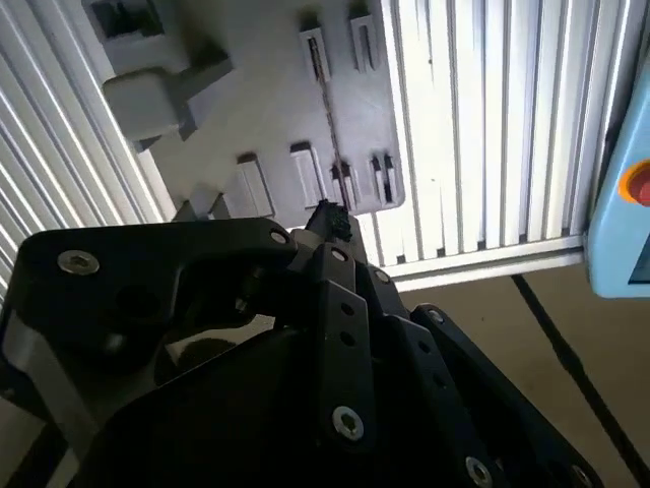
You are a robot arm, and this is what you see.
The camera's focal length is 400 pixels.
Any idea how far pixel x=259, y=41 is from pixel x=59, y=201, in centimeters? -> 24.3 centimetres
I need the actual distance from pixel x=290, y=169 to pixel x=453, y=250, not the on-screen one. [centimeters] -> 18.0 centimetres
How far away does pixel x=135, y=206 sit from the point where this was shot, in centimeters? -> 37.7 centimetres
